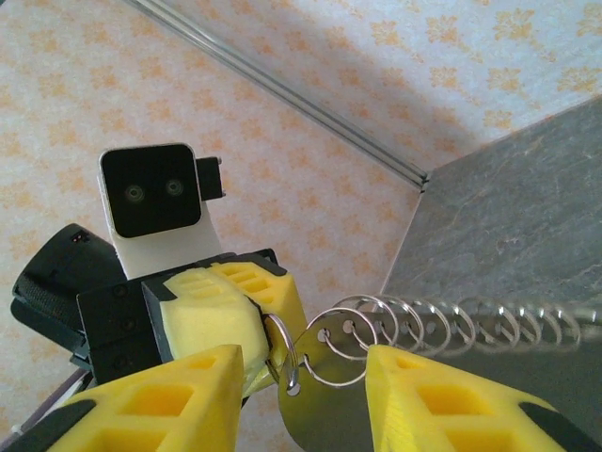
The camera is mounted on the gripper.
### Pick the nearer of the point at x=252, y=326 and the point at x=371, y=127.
the point at x=252, y=326

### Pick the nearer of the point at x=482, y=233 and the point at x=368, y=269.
the point at x=482, y=233

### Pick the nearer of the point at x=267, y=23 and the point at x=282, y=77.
the point at x=267, y=23

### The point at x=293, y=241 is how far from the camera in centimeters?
around 82.3 centimetres

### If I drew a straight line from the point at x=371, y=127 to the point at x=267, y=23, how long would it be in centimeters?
around 31.5 centimetres

